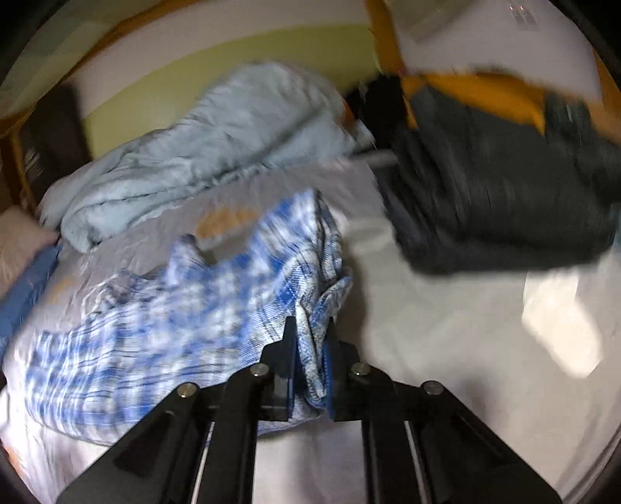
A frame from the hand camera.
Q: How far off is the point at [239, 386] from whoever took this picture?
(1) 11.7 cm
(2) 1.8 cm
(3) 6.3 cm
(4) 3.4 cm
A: (3) 6.3 cm
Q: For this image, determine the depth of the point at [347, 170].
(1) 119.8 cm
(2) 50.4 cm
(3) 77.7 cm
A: (2) 50.4 cm
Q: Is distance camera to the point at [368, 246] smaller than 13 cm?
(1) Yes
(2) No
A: (2) No
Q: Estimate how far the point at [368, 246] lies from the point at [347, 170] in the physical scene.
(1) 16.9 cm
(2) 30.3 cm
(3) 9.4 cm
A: (2) 30.3 cm
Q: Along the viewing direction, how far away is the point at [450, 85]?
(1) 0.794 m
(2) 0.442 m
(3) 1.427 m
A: (2) 0.442 m
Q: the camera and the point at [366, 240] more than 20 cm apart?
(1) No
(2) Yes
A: (2) Yes
